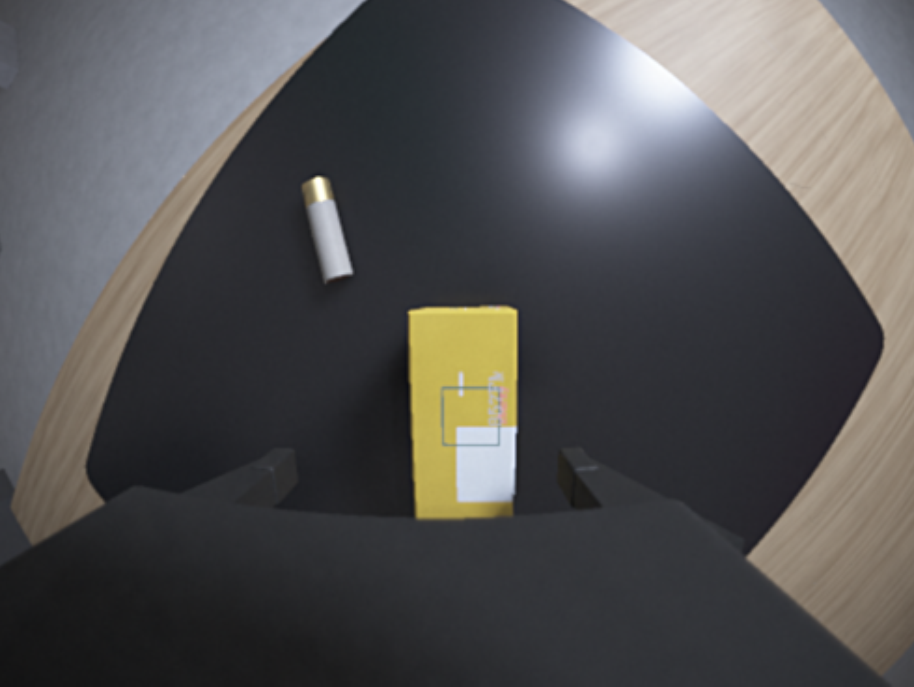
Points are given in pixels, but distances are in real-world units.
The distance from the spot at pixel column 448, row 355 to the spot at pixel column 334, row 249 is 8.2 cm.
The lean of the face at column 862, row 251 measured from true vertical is 90 degrees.
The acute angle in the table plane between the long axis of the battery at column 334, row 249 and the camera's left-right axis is 74 degrees.
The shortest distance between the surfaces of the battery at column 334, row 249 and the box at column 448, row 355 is 4.0 cm.
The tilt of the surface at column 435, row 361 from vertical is 90 degrees.
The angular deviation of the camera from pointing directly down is 7 degrees.
